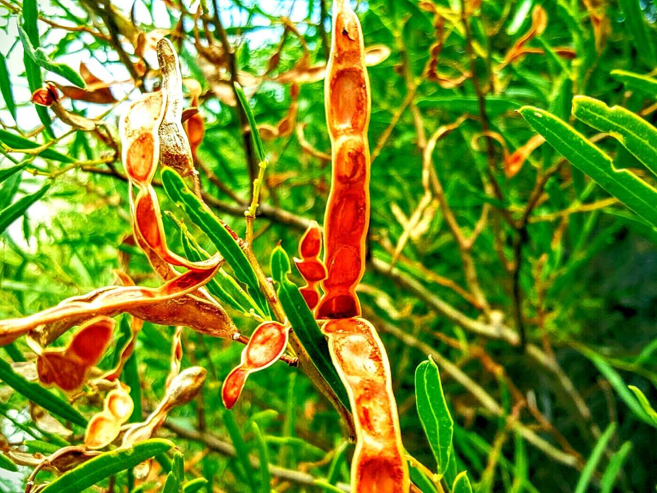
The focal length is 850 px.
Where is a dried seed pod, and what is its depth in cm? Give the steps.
Pixel: (255, 358)
Edge pixels: (223, 403), (282, 323)
Apparent span = sqrt((282 - 223)^2 + (403 - 323)^2) = 99 px
Real span ≈ 2.1 cm
Distance = focal length * real span / apparent span = 850 * 2.1 / 99 = 18.0 cm
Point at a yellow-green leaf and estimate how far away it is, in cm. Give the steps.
Pixel: (433, 412)
Edge pixels: (424, 362), (444, 472)
Apparent span = sqrt((444 - 424)^2 + (472 - 362)^2) = 112 px
Real span ≈ 2.7 cm
Distance = focal length * real span / apparent span = 850 * 2.7 / 112 = 20.5 cm
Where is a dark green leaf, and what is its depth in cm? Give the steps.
Pixel: (304, 323)
Edge pixels: (271, 253), (347, 408)
Apparent span = sqrt((347 - 271)^2 + (408 - 253)^2) = 173 px
Real span ≈ 3.8 cm
Distance = focal length * real span / apparent span = 850 * 3.8 / 173 = 18.7 cm
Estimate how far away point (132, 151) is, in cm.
18.3
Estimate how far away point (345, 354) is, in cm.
17.9
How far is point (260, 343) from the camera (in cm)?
18.5
